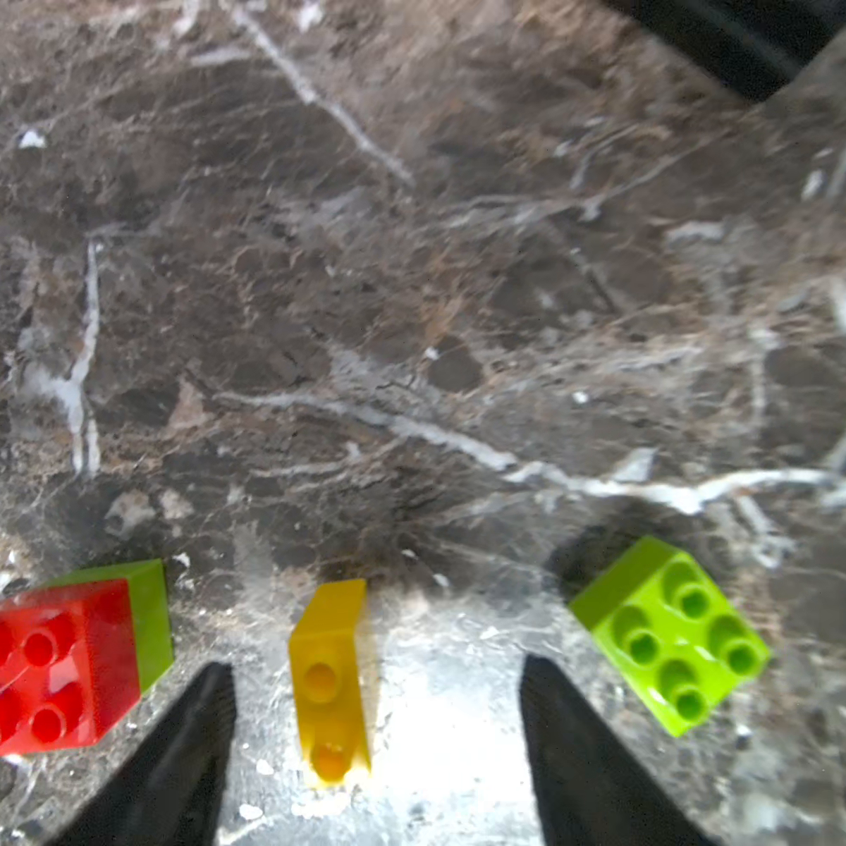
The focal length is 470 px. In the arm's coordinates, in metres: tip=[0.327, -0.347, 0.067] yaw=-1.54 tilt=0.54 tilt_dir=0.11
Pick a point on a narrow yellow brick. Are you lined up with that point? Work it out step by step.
Narrow yellow brick: at (331, 687)
Going straight down, the gripper lands at: (377, 612)
Error right in the image ≈ -0.009 m
Error up in the image ≈ -0.007 m
Image right, in the arm's axes = (cos(yaw), sin(yaw)) = (cos(-1.54), sin(-1.54)) = (0.031, -1.000)
Image up, in the arm's axes = (-sin(yaw), cos(yaw)) = (1.000, 0.031)
Move = error right * image right + error up * image up = -0.009 * (0.031, -1.000) + (-0.007) * (1.000, 0.031) = (-0.007, 0.009) m
Goal = tip + move = (0.327, -0.347) + (-0.007, 0.009) = (0.320, -0.338) m
Distance to move = sqrt((-0.007)^2 + 0.009^2) = 0.011 m
Lined up (within 0.02 m)? 0.011 < 0.02, so yes
